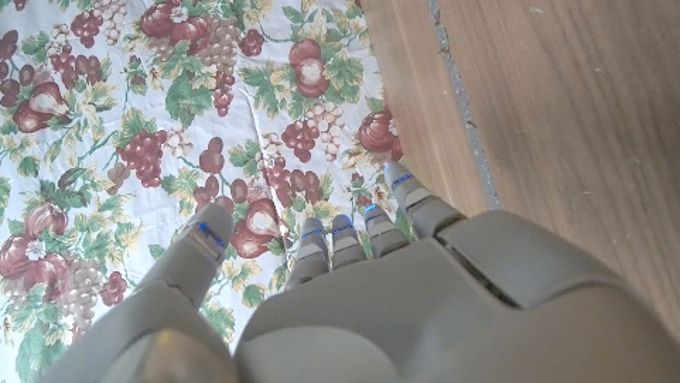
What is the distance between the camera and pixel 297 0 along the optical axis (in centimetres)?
53.9

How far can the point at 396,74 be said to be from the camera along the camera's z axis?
421mm

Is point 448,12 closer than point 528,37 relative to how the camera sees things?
No

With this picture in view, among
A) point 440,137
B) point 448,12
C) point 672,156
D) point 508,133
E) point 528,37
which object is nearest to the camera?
point 672,156

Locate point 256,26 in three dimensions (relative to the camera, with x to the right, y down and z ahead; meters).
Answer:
(-0.143, -0.261, 0.536)

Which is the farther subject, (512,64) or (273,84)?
(273,84)

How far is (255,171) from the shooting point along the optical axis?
50.5 centimetres

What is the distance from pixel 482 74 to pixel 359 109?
0.320 metres

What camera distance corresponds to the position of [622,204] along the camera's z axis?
13.0cm

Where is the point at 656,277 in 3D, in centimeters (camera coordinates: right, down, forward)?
(12.2, 3.0, 12.4)

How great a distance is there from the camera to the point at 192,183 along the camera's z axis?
1.650 ft

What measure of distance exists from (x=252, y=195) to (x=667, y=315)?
46.2cm

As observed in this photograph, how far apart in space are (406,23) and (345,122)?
0.203 m

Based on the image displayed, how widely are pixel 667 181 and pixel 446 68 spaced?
7.06 inches

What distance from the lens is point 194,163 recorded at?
0.507m

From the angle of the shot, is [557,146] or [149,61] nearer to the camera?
[557,146]

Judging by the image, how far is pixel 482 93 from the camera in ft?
0.705

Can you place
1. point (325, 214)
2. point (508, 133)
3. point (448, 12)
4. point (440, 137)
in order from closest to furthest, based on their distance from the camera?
point (508, 133)
point (448, 12)
point (440, 137)
point (325, 214)

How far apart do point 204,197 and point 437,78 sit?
0.384 metres

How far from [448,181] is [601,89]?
0.206 meters

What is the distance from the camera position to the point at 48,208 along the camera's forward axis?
504 mm

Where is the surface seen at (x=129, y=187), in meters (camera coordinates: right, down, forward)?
(-0.337, -0.007, 0.504)

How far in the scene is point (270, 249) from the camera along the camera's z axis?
19.28 inches
